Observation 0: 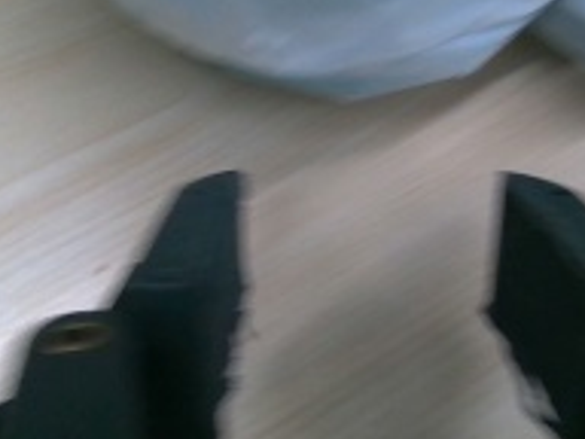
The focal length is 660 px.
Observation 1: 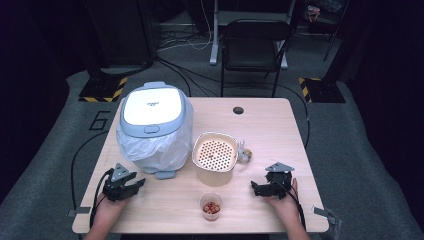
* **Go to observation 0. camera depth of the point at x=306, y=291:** 5.0 inches
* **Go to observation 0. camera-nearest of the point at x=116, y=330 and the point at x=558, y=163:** the point at x=116, y=330
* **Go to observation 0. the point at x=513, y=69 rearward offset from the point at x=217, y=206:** 2.2 inches
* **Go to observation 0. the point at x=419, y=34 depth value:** 4.1 inches
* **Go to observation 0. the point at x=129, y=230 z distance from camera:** 5.4 inches
